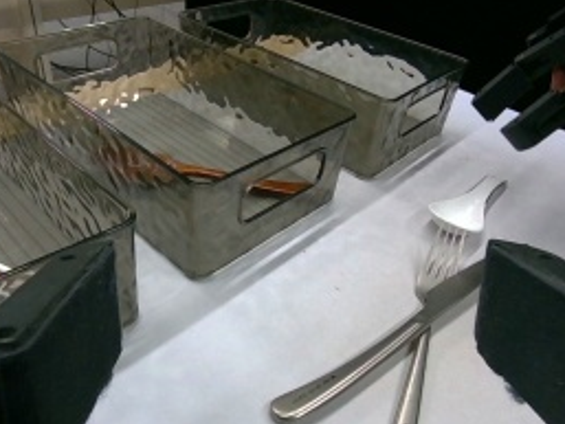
* **the surface at (410, 84) ↔ the surface at (335, 201) distance:** 198 mm
* **the surface at (319, 315) distance from the surface at (64, 23):** 1616 mm
* **depth at the surface at (335, 201):** 396 mm
* **the surface at (137, 396) observed depth:** 236 mm
* **the surface at (319, 315)-to-surface at (322, 231) depth gap:** 65 mm
* **the surface at (458, 220) depth estimate:** 373 mm
* **the surface at (64, 23) depth value:** 1559 mm
